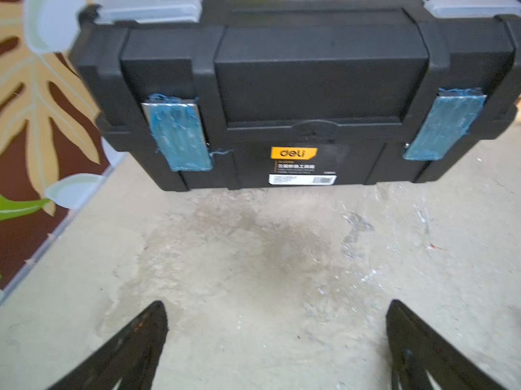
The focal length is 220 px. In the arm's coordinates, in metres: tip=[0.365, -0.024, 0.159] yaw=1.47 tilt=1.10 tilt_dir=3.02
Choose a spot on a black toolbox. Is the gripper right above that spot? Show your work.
Black toolbox: at (307, 78)
Spot straight below the gripper: (275, 341)
Gap right in the image ~ 0.024 m
Gap up in the image ~ 0.157 m
Image right, in the arm's axes = (cos(yaw), sin(yaw)) = (cos(1.47), sin(1.47)) = (0.101, 0.995)
Image up, in the arm's axes = (-sin(yaw), cos(yaw)) = (-0.995, 0.101)
Move = gap right * image right + gap up * image up = 0.024 * (0.101, 0.995) + 0.157 * (-0.995, 0.101) = (-0.154, 0.040) m
Target = tip + move = (0.365, -0.024) + (-0.154, 0.040) = (0.211, 0.016) m
Length of the move = sqrt((-0.154)**2 + 0.040**2) = 0.159 m
Lined up (within 0.02 m)? 0.159 >= 0.02, so no
